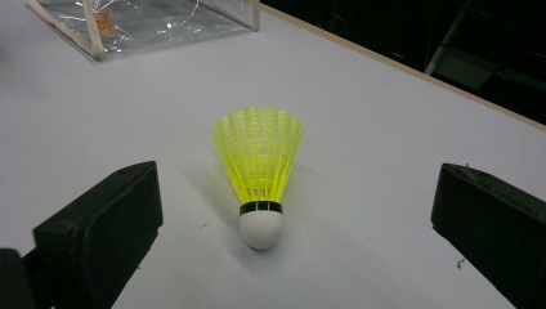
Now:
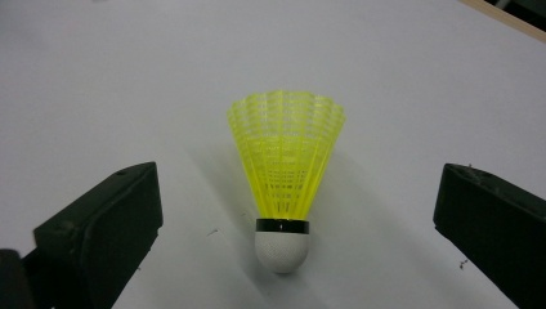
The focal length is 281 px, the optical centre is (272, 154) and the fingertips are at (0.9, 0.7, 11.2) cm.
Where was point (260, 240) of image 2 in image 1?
[244, 220]
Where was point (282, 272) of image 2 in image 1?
[264, 247]
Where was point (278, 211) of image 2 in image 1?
[257, 196]
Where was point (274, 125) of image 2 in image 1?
[250, 131]
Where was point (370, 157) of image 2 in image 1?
[328, 169]
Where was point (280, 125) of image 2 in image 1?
[254, 131]
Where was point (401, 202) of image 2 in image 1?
[359, 200]
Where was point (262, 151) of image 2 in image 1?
[241, 152]
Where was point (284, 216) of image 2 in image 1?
[262, 199]
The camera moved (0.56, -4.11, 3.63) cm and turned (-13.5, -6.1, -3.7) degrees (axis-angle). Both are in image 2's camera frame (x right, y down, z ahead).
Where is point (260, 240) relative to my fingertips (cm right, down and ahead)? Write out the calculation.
Same point in image 1: (244, 220)
Lens distortion: small
Corrected for the turn = (244, 220) rotated by (13.5, 6.1, 3.7) degrees = (272, 152)
Shift in y = 152 − 240 = -88 px
Pixels from centre = 152 − 154 = -2 px
Depth = (focal length × move down − pixels from centre × move ahead) / shift = (281 × (-4.11) − (-2) × 3.63) / (-88) = (-1154.91 − (-7.26)) / (-88) = -1147.65 / (-88) = 13.0 cm
Right of the camera = (x − centre x) × depth / focal length = (260 − 272) × 13.0 / 281 = -0.6 cm
Down from the camera = (y − centre y) × depth / focal length = (240 − 154) × 13.0 / 281 = 4.0 cm
From the fingertips = (right, down, depth) − fingertips = (-0.6, 4.0, 13.0) − (0.9, 0.7, 11.2) = (-1.5, 3.3, 1.8) cm
Between the fingers? no
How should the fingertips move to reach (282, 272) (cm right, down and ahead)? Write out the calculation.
Same point in image 1: (264, 247)
Lens distortion: small
Corrected for the turn = (264, 247) rotated by (13.5, 6.1, 3.7) degrees = (290, 178)
Shift in y = 178 − 272 = -94 px
Pixels from centre = 178 − 154 = 24 px
Depth = (focal length × move down − pixels from centre × move ahead) / shift = (281 × (-4.11) − 24 × 3.63) / (-94) = (-1154.91 − 87.12) / (-94) = -1242.03 / (-94) = 13.2 cm
Right of the camera = (x − centre x) × depth / focal length = (282 − 272) × 13.2 / 281 = 0.5 cm
Down from the camera = (y − centre y) × depth / focal length = (272 − 154) × 13.2 / 281 = 5.5 cm
From the fingertips = (right, down, depth) − fingertips = (0.5, 5.5, 13.2) − (0.9, 0.7, 11.2) = (-0.4, 4.8, 2.0) cm
Between the fingers? no
